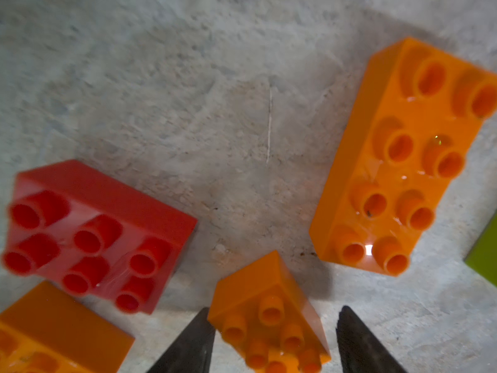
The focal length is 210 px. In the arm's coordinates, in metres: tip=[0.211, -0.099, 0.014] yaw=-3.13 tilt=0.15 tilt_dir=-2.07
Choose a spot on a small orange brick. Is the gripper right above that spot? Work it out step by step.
Small orange brick: at (264, 283)
Going straight down, the gripper lands at: (276, 313)
Gap right in the image ~ -0.006 m
Gap up in the image ~ 0.026 m
Image right, in the arm's axes = (cos(yaw), sin(yaw)) = (cos(-3.13), sin(-3.13)) = (-1.000, -0.012)
Image up, in the arm's axes = (-sin(yaw), cos(yaw)) = (0.012, -1.000)
Move = gap right * image right + gap up * image up = -0.006 * (-1.000, -0.012) + 0.026 * (0.012, -1.000) = (0.006, -0.026) m
Goal = tip + move = (0.211, -0.099) + (0.006, -0.026) = (0.217, -0.125) m
Length of the move = sqrt(0.006**2 + (-0.026)**2) = 0.027 m
Lined up (within 0.02 m)? 0.027 >= 0.02, so no
